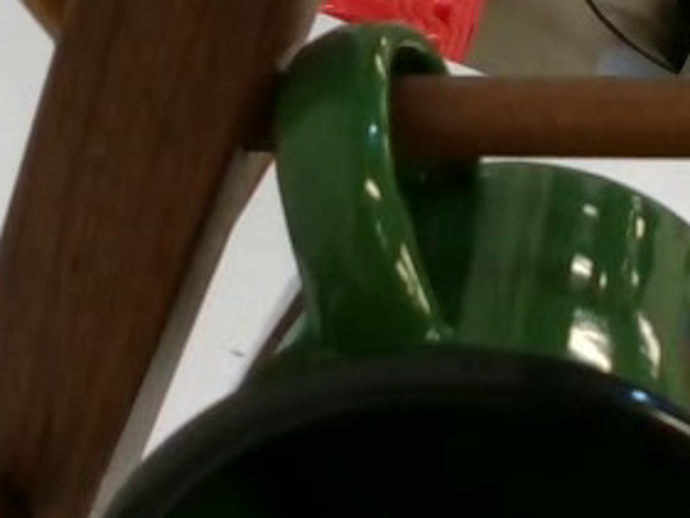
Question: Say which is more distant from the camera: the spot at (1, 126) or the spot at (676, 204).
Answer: spot at (676, 204)

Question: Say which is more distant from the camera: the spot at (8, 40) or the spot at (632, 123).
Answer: spot at (8, 40)

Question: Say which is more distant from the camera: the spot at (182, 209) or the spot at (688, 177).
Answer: spot at (688, 177)

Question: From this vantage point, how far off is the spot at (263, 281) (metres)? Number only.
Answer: 0.604

